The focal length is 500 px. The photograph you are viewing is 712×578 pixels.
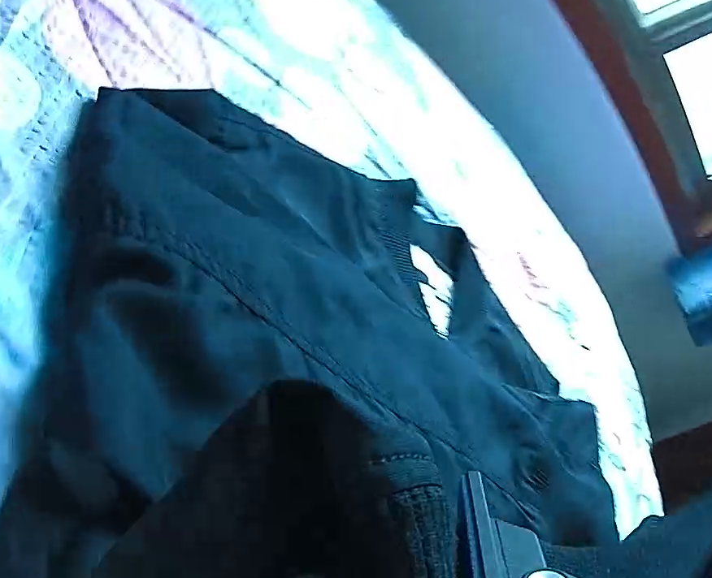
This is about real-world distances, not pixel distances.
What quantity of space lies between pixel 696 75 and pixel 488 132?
29.55 inches

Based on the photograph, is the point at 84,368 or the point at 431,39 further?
the point at 431,39

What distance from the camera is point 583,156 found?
2.978 feet

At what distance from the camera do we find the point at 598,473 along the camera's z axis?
1.370 ft

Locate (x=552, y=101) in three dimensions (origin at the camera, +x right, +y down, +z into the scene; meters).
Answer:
(0.338, -0.351, 0.818)

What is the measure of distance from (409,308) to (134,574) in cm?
25.1

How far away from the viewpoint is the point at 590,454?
16.82 inches

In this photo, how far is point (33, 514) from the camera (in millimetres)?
108

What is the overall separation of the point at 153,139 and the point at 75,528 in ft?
0.526

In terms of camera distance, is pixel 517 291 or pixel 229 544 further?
pixel 517 291

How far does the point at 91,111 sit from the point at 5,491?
165 mm

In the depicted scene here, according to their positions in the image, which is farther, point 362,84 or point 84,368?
point 362,84

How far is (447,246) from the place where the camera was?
0.421 m

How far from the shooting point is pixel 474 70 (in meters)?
0.774

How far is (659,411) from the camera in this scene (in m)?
1.869

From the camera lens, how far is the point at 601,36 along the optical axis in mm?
713

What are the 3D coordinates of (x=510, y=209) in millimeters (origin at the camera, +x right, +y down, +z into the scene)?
(187, -102, 599)

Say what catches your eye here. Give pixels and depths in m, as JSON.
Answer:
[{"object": "dark navy cloth garment", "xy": [267, 295], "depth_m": 0.210}, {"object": "ribbed waistband", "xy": [430, 563], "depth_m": 0.073}]
